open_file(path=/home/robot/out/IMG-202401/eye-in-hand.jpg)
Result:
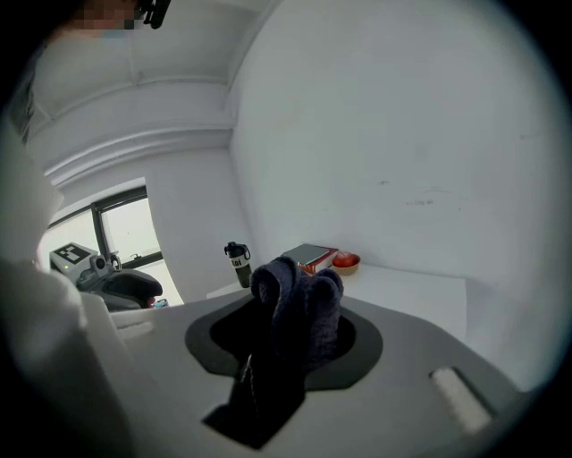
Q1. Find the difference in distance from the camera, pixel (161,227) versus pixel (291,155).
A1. 18.1 in

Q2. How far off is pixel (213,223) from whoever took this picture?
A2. 57.4 in

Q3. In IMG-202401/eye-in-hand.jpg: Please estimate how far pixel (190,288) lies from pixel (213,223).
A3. 32.6 in

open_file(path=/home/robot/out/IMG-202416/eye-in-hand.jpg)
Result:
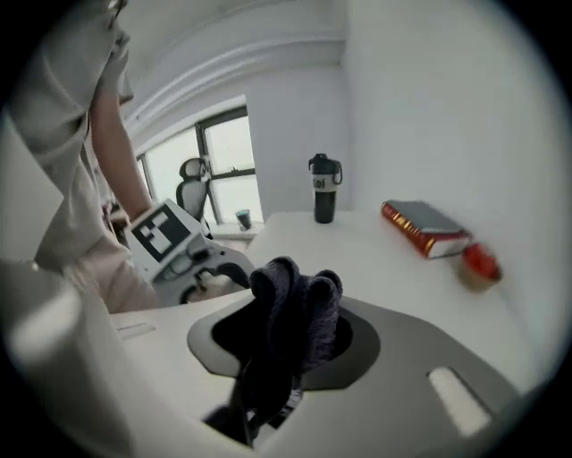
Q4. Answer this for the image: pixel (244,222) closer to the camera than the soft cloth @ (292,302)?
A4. no

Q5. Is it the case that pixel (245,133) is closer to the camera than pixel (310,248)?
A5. no

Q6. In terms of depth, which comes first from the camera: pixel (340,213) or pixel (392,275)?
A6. pixel (392,275)

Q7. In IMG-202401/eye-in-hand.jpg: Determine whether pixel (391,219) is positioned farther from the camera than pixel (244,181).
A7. no

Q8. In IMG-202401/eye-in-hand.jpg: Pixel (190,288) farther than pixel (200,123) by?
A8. 10.1 in

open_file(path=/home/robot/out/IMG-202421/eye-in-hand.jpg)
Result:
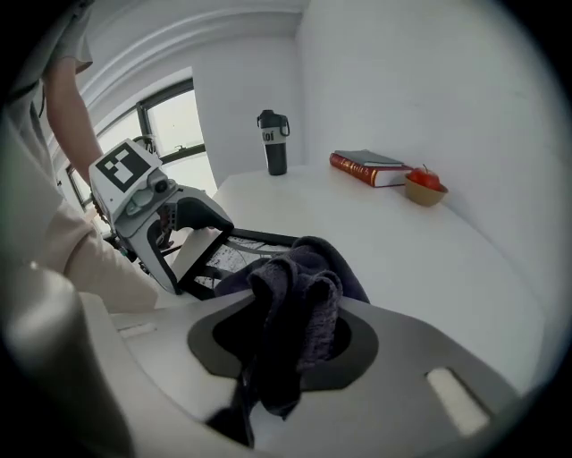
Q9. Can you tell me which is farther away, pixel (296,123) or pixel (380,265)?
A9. pixel (296,123)

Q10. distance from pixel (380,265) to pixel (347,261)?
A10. 1.7 in

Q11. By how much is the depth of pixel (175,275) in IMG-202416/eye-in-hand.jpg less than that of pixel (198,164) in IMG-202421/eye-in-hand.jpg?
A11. 55.4 in

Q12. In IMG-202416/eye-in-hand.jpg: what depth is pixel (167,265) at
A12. 4.9 in

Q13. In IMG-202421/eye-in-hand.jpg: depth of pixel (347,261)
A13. 6.2 in

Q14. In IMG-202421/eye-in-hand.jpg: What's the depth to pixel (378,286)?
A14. 4.9 in

